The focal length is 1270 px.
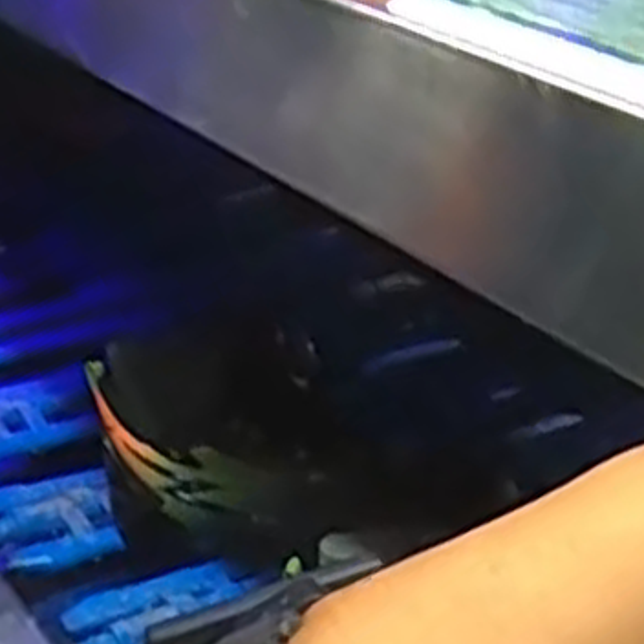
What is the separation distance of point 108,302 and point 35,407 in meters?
0.22

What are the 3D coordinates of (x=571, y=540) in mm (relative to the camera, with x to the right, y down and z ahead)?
(57, 50, 288)

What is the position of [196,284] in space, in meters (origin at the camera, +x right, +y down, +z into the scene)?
(-0.122, -0.036, 1.251)

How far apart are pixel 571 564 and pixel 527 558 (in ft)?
0.03

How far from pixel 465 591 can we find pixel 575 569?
25 millimetres

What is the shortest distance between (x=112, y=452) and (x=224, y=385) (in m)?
0.09

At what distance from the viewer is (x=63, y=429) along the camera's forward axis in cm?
99.4

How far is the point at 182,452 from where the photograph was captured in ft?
2.69

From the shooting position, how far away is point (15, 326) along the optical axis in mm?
1143

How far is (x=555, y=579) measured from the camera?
0.927 feet

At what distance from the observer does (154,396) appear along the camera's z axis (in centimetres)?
84.2

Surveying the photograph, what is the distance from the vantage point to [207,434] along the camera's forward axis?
0.82 meters

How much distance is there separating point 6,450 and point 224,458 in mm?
235

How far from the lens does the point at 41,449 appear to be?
983 mm

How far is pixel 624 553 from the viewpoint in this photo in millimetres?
282

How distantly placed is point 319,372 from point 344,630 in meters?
0.54

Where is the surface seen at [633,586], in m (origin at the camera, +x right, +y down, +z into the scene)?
(0.070, 0.059, 0.279)

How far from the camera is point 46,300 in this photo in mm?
1180
